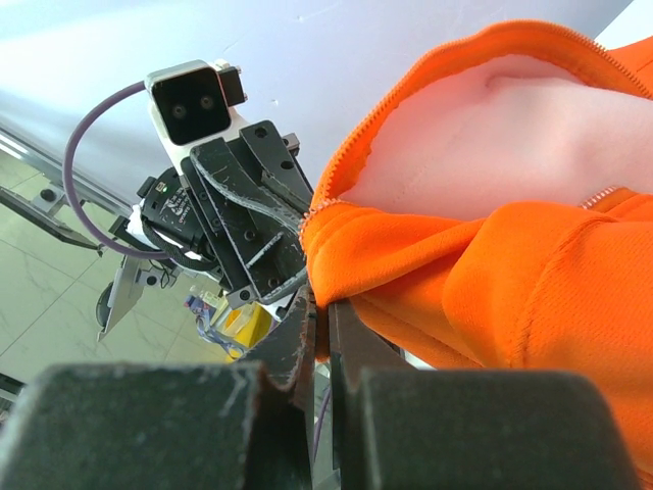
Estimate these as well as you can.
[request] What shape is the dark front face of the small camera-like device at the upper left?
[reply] It is a square with rounded corners.
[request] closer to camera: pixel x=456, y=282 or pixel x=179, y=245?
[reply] Should be pixel x=456, y=282.
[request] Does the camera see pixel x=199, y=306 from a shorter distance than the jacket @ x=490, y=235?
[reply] No.
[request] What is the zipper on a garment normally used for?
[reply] Fastening it open or closed
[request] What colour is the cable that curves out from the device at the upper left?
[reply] Purple
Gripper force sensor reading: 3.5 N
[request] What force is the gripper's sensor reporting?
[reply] The gripper's force sensor reports 3.5 N.
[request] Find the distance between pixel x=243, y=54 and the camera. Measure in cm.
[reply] About 65 centimeters.
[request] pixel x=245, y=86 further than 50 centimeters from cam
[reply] Yes.
